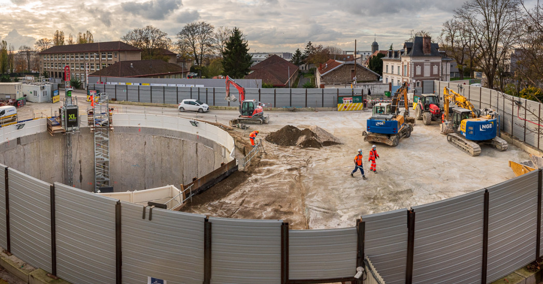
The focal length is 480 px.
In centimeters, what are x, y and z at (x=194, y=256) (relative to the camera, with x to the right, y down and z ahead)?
(-161, 241, 1022)

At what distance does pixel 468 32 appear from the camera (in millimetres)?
45762

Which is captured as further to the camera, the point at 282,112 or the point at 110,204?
the point at 282,112

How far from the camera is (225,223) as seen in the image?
9.88 meters

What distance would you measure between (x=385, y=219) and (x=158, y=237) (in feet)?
15.9

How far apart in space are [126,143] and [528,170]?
26.4 meters

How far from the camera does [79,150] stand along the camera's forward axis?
3481 centimetres

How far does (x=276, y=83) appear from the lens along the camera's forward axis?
230ft

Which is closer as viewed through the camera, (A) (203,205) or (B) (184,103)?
(A) (203,205)

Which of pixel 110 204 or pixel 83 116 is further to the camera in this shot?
pixel 83 116

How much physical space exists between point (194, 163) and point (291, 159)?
8988 mm

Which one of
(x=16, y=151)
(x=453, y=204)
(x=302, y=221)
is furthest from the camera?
(x=16, y=151)

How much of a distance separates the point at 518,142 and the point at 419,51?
113 ft

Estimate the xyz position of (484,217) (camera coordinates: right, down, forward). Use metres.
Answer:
(4.95, 1.76, 11.00)

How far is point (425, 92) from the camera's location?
52545mm

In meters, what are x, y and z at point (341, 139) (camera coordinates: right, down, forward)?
(4.53, -0.17, 30.98)

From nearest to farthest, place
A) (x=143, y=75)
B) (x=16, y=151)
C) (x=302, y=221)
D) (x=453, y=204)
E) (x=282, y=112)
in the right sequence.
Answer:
(x=453, y=204), (x=302, y=221), (x=16, y=151), (x=282, y=112), (x=143, y=75)

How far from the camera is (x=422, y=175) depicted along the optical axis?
2271cm

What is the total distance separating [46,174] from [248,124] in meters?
14.4

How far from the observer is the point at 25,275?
499 inches

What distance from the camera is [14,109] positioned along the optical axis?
131 ft

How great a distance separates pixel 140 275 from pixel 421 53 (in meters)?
56.2

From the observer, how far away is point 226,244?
10001 millimetres
